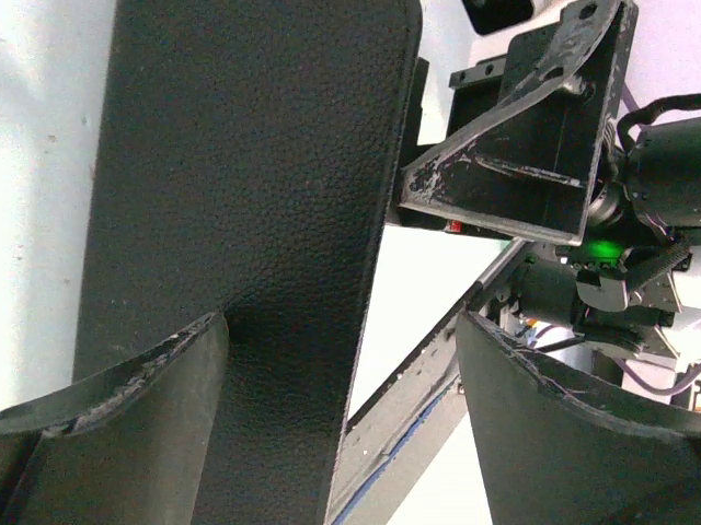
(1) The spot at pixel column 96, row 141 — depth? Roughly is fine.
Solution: 177 mm
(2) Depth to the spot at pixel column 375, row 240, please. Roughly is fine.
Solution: 129 mm
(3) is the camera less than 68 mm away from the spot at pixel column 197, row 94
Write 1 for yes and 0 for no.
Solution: 0
